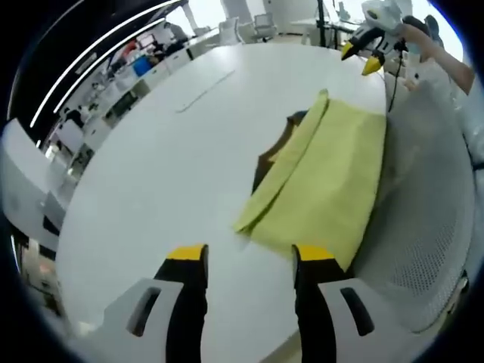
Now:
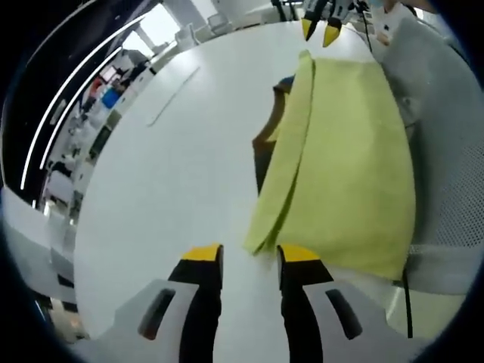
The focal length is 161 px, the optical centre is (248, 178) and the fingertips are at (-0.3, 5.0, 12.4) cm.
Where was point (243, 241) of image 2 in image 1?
[233, 223]
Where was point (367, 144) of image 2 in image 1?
[339, 184]
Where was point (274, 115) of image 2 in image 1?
[280, 141]
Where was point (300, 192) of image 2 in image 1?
[280, 202]
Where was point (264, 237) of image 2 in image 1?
[246, 224]
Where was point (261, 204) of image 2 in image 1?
[251, 202]
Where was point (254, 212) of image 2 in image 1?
[245, 205]
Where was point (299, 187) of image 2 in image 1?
[279, 198]
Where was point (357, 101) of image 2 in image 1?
[347, 148]
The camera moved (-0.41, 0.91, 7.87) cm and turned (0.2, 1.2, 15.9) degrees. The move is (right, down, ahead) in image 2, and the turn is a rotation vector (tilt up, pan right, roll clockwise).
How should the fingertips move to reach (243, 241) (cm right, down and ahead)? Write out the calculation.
Match in image 1: (233, 223)
Lens distortion: too large to triangulate
Estimated depth ~ 16.8 cm
Right of the camera ~ -0.6 cm
Down from the camera ~ 7.0 cm
Offset = (right, down, depth) - fingertips = (-0.6, 7.0, 16.8) - (-0.3, 5.0, 12.4) = (-0.3, 2.0, 4.4) cm
If I closed now, would that point be between the fingertips? no
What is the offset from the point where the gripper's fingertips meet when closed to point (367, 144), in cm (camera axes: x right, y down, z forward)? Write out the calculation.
Match in image 1: (339, 184)
Lens distortion: too large to triangulate
Estimated depth ~ 14.4 cm
Right of the camera ~ 13.6 cm
Down from the camera ~ -3.9 cm
Offset = (right, down, depth) - fingertips = (13.6, -3.9, 14.4) - (-0.3, 5.0, 12.4) = (13.9, -8.9, 2.0) cm
If I closed now, would that point be between the fingertips? no
